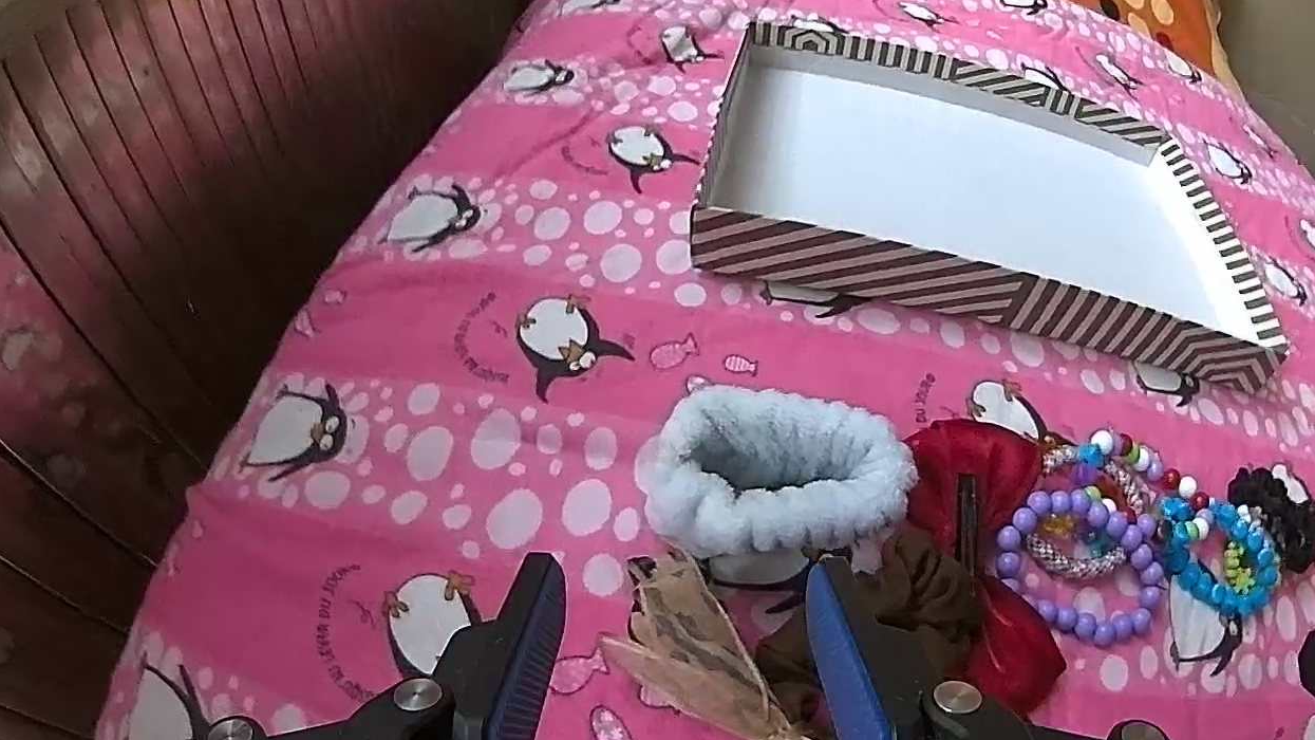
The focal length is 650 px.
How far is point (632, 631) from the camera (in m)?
0.190
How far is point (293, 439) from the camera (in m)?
0.233
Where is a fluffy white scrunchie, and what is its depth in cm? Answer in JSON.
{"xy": [746, 469], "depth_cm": 20.2}
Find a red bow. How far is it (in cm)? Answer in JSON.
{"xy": [1016, 661], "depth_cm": 18.2}
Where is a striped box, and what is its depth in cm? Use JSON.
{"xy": [729, 241], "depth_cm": 27.2}
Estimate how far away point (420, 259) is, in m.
0.292
